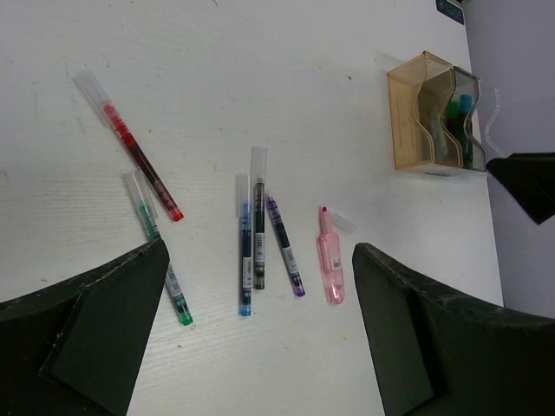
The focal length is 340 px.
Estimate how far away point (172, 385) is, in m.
0.293
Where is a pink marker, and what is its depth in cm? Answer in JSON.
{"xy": [330, 260], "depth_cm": 41.0}
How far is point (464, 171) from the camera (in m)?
0.527
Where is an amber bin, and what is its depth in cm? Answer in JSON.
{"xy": [408, 113], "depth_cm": 49.4}
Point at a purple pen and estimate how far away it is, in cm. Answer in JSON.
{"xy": [284, 247], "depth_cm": 36.9}
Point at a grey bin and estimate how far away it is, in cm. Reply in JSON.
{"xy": [444, 108], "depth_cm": 52.3}
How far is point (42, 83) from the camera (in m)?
0.258
